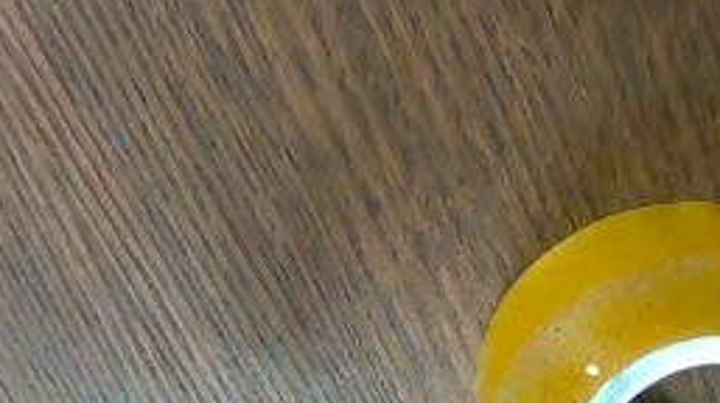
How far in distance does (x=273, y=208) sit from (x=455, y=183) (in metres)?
0.022

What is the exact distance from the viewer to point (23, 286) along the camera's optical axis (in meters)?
0.117

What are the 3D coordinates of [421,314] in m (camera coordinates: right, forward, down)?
(0.008, 0.112, 0.014)

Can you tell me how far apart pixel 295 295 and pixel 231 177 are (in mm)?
16

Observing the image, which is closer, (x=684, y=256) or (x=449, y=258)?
(x=684, y=256)

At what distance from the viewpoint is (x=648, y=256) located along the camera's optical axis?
9.2 centimetres

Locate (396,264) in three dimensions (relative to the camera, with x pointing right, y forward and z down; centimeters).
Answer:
(0.5, 11.1, 0.8)

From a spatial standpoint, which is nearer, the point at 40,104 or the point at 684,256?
the point at 684,256

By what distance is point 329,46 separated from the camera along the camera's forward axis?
10.5cm

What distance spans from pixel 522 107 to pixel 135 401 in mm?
62

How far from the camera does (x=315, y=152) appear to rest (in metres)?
0.109

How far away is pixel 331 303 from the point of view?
11.3 cm

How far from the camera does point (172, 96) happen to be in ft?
0.358

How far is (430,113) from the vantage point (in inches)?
4.16

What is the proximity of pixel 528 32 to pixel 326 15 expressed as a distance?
0.074ft

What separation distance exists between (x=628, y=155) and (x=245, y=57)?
0.045 m

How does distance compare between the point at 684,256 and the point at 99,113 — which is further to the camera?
the point at 99,113

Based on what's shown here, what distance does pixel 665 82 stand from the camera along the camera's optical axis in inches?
4.00

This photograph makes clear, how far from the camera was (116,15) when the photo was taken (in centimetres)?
10.8

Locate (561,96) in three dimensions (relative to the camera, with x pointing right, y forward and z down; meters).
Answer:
(0.023, 0.103, -0.012)

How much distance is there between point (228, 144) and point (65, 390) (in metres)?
0.040
